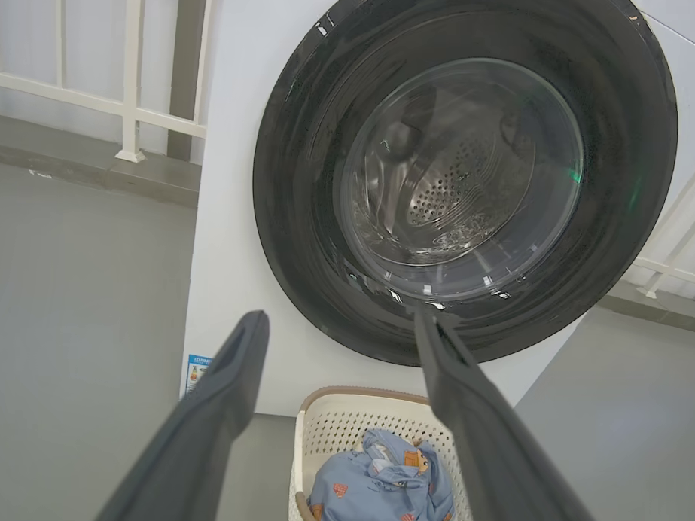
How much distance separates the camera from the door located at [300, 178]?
Roughly 0.393 metres from the viewpoint.
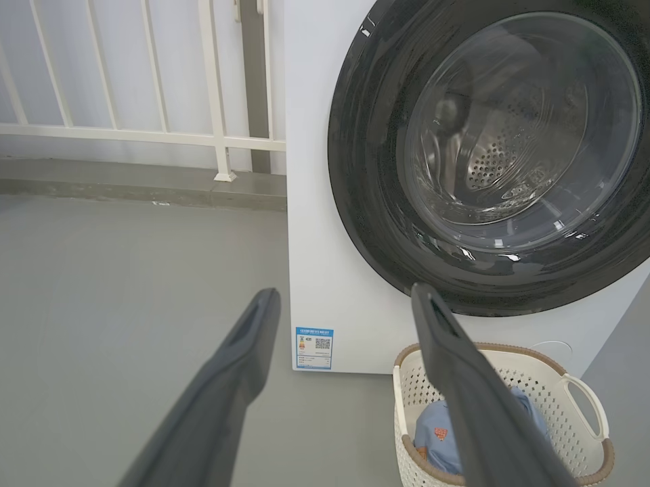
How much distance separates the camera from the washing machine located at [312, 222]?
Roughly 0.470 metres from the viewpoint.
